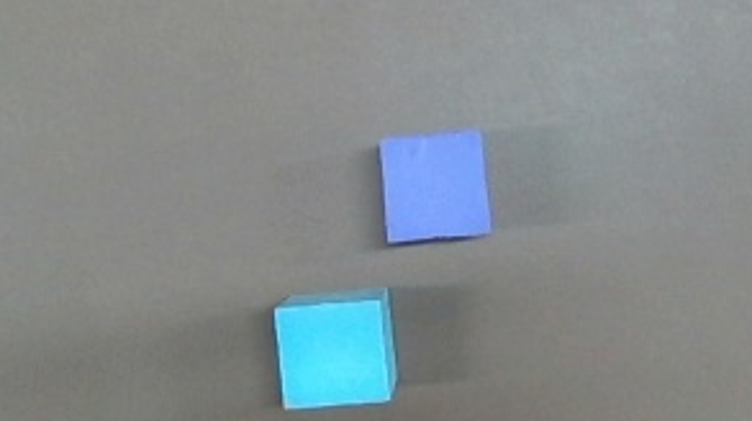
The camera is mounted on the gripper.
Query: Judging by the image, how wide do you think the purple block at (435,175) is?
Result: Around 5.8 cm.
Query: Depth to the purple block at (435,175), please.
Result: Around 56.4 cm.
